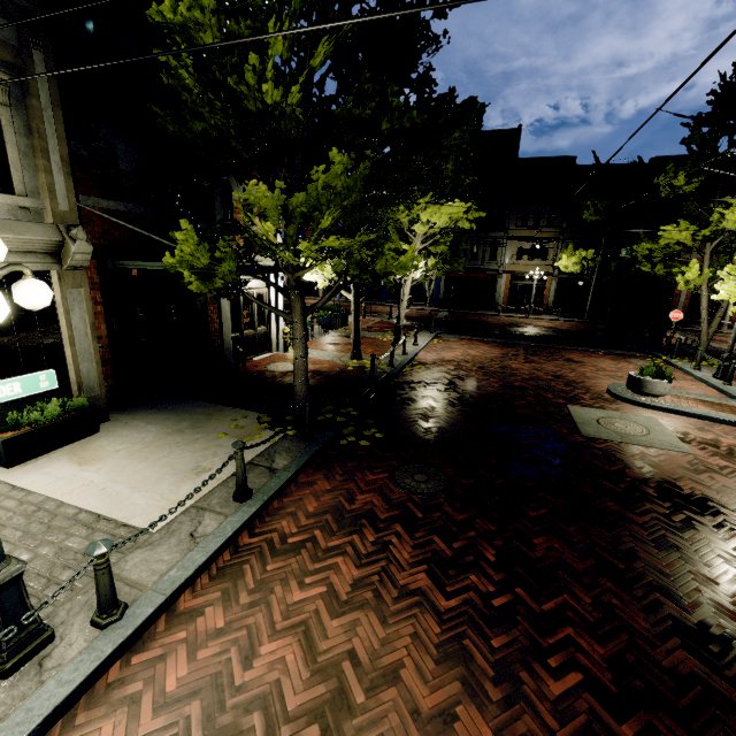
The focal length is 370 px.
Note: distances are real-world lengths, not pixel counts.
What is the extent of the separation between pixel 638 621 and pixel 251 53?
7.86 metres

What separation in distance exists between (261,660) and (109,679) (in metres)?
1.23

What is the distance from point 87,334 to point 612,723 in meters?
9.04

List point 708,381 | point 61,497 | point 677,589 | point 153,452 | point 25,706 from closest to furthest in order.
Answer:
point 25,706
point 677,589
point 61,497
point 153,452
point 708,381

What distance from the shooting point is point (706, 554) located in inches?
188

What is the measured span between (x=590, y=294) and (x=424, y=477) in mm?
27753

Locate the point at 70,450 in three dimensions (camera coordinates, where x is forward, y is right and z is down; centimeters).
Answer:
(638, -515, 142)

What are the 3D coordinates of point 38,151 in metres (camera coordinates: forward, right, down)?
(5.91, -5.29, -3.48)

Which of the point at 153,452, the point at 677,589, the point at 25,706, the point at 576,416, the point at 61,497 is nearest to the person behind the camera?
the point at 25,706

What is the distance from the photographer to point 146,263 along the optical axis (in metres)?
7.35

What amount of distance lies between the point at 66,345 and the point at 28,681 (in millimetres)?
5524

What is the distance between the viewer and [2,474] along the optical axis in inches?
221

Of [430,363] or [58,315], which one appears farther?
[430,363]

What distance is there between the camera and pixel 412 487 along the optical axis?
596cm

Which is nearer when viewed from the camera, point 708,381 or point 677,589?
point 677,589

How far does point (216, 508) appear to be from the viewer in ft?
16.5

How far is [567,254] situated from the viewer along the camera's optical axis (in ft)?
91.9

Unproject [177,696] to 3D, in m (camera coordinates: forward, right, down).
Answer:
(2.99, -1.55, 2.67)

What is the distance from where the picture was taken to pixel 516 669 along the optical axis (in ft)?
10.8

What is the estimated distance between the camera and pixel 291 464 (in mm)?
6215

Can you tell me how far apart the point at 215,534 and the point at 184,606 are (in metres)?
0.88

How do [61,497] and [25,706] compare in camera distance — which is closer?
[25,706]

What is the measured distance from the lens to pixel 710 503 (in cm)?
589
